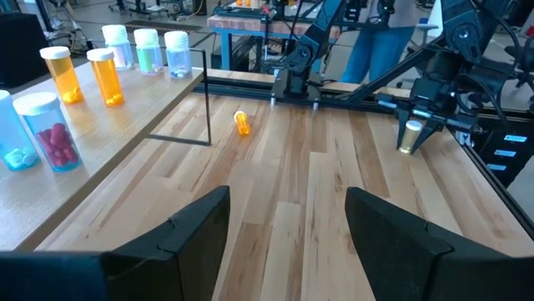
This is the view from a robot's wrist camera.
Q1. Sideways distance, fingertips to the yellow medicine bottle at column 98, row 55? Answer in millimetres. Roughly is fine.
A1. 201 millimeters left.

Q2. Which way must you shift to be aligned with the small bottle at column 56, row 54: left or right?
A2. Left.

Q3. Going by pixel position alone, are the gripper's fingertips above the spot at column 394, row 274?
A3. Yes.

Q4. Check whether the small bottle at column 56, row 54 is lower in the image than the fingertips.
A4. No.

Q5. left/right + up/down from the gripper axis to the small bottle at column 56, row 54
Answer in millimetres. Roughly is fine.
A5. 250 millimeters left; 56 millimeters up.

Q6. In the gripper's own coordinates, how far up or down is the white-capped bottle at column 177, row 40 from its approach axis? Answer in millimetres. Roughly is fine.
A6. 75 millimeters up.

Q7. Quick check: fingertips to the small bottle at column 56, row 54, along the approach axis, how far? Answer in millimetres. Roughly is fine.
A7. Approximately 222 millimeters.

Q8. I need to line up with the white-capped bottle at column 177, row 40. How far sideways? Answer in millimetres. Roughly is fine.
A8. 145 millimeters left.

